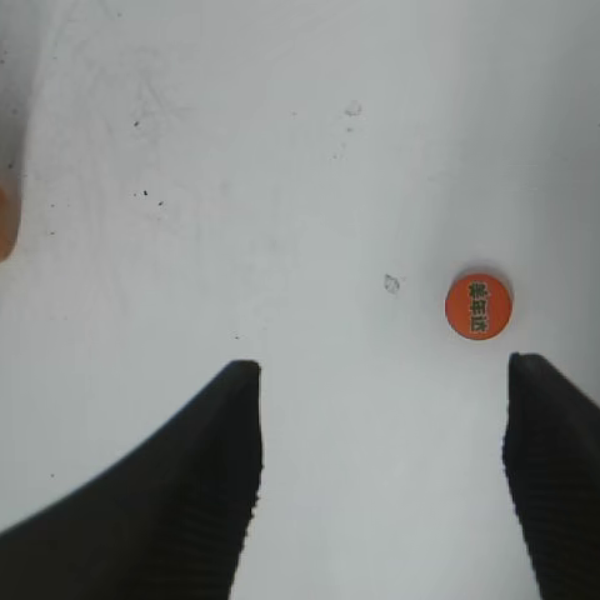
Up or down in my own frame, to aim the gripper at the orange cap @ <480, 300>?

down

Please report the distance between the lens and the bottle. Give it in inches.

12.2 inches

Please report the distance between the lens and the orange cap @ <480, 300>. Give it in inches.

10.2 inches

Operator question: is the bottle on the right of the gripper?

no

